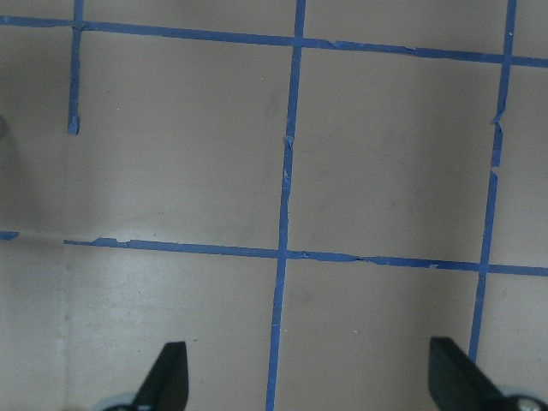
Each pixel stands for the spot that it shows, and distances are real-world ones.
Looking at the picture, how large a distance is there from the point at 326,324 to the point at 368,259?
0.09m

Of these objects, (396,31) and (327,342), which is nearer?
(396,31)

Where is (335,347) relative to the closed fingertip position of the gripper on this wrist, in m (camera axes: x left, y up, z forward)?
(-0.055, -0.110, 0.307)

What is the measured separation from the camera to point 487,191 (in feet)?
1.49

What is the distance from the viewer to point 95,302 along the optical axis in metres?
0.46

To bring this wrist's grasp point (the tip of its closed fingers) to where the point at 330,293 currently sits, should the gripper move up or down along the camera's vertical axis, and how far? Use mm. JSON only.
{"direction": "down", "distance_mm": 45}

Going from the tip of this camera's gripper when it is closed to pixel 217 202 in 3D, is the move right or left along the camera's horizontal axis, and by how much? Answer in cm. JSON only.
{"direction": "left", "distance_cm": 8.0}

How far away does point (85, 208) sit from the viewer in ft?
1.47

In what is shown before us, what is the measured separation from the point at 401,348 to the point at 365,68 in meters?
0.33

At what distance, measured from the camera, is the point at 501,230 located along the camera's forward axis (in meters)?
0.46

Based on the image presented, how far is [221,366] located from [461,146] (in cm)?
37.6

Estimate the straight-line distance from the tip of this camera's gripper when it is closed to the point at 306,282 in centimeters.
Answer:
30.2

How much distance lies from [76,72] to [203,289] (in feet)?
0.92

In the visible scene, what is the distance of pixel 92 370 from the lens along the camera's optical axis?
463 mm

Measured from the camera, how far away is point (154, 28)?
432 mm

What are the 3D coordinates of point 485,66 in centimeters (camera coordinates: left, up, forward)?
(-23.1, 15.3, 44.3)

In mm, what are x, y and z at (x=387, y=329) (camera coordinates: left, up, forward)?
(-128, -149, 466)

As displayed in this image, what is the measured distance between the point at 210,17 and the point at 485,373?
0.52m

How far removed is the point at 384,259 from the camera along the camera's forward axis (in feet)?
1.51

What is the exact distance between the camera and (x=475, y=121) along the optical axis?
448 mm

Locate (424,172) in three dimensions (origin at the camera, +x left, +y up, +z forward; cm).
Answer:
(-16.5, 3.5, 45.2)

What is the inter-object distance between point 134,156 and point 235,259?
0.532 feet

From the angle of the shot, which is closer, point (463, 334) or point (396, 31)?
point (396, 31)

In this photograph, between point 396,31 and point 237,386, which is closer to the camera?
point 396,31

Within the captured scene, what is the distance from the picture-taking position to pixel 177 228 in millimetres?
451
